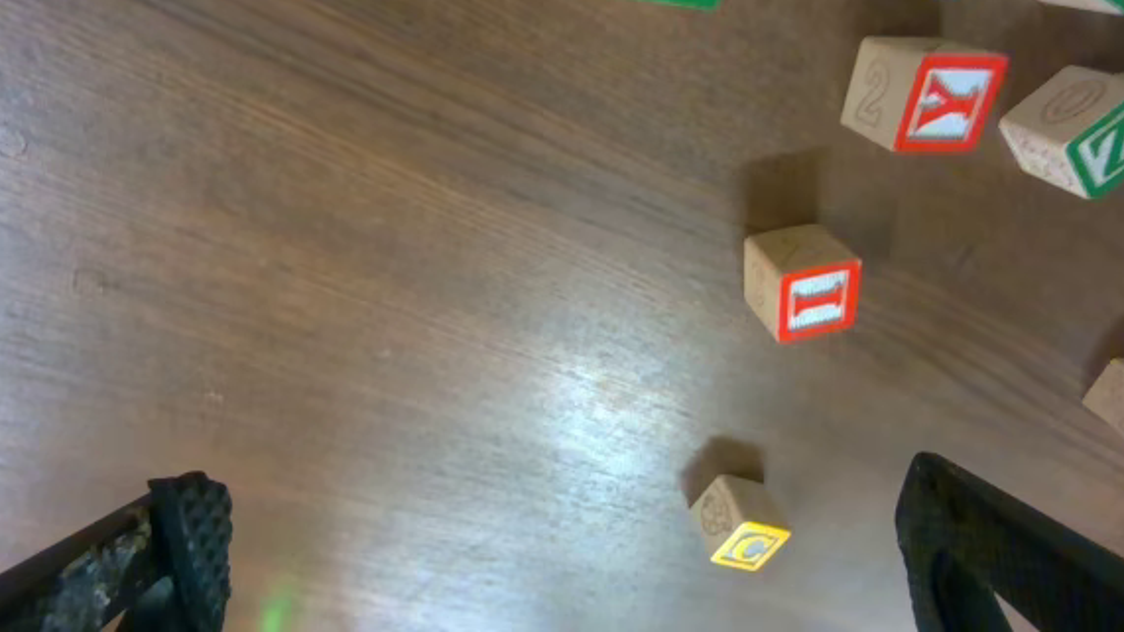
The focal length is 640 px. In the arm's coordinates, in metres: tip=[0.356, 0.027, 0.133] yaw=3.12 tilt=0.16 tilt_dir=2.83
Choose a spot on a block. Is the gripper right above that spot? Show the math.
Block: at (926, 81)
Going straight down, the gripper lands at: (480, 177)
Offset right in the picture ≈ 0.134 m
Offset up in the picture ≈ 0.037 m
Picture right, in the arm's axes = (cos(yaw), sin(yaw)) = (cos(3.12), sin(3.12)) = (-1.000, 0.022)
Picture up, in the arm's axes = (-sin(yaw), cos(yaw)) = (-0.022, -1.000)
Move = offset right · picture right + offset up · picture up = 0.134 · (-1.000, 0.022) + 0.037 · (-0.022, -1.000) = (-0.135, -0.034) m
Target = tip + move = (0.356, 0.027) + (-0.135, -0.034) = (0.221, -0.007) m
Distance to move = √((-0.135)² + (-0.034)²) = 0.139 m
Lined up (within 0.02 m)? 0.139 ≥ 0.02, so no
